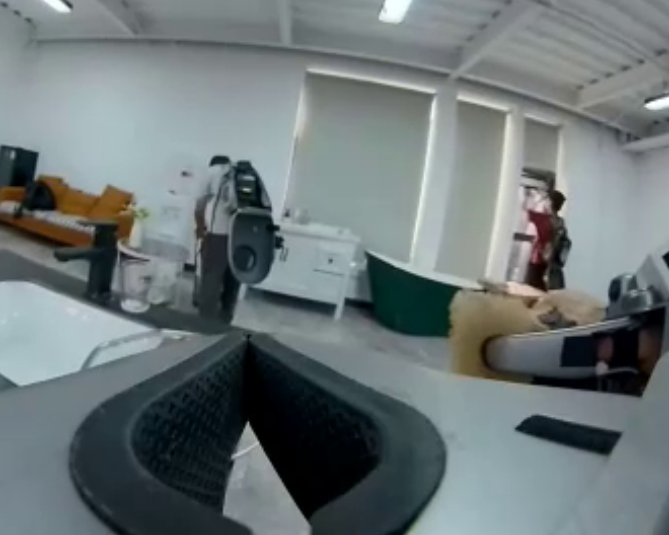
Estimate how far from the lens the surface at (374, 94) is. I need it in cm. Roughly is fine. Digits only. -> 317
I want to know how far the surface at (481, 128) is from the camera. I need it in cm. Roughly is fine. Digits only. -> 342
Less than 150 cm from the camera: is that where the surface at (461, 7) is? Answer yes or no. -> no
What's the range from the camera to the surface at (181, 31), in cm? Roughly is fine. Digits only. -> 246
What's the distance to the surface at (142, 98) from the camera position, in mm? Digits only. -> 2705
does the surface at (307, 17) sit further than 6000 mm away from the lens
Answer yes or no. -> no
